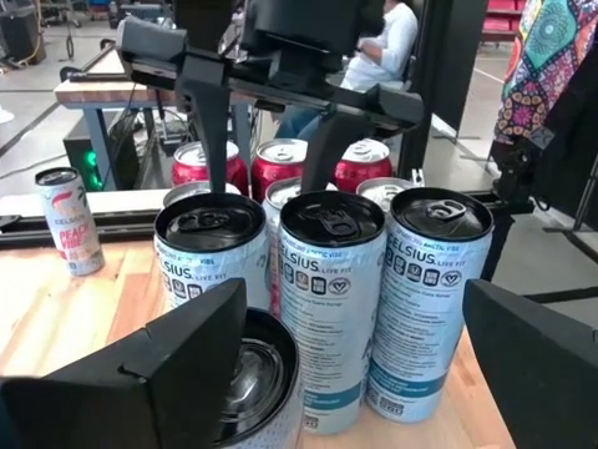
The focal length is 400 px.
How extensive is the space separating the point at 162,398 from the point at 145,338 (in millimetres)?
12

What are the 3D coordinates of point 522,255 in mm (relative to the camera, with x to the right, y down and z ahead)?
(1195, 164, 2077)

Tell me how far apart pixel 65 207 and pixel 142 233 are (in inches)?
6.62

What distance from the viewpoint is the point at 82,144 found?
1.944 meters

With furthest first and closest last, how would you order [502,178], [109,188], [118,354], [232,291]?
[109,188] → [502,178] → [232,291] → [118,354]

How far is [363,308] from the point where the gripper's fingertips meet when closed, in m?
0.108

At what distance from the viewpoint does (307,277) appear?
7.81 inches

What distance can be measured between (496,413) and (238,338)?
17.83 inches

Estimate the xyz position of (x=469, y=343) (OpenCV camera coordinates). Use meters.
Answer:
(0.226, 0.158, 0.521)

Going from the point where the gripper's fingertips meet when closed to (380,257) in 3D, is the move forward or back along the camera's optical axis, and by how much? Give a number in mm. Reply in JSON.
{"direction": "forward", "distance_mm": 97}

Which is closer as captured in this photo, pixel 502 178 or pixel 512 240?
pixel 502 178

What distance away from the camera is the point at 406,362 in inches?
9.57

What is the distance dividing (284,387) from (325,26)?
160mm

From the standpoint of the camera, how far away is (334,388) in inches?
9.44

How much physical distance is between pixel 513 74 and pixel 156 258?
245.9cm

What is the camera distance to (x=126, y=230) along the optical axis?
0.730 metres

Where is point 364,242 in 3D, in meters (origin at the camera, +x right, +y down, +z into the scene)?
(0.032, 0.009, 0.194)

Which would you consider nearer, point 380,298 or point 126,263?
point 380,298

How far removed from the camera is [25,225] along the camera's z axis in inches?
28.80

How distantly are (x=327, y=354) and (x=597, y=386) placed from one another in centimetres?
17.4

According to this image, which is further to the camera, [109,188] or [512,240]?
[512,240]

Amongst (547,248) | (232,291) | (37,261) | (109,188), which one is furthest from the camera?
(547,248)

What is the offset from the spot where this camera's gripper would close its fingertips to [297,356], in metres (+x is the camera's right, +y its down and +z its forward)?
(-0.017, 0.024, 0.025)

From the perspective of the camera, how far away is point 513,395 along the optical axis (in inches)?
3.19

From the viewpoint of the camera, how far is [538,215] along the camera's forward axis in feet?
7.930

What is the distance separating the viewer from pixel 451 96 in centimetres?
335.8

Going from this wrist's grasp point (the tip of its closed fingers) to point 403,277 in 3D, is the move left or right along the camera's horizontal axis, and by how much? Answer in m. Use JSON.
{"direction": "right", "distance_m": 0.040}
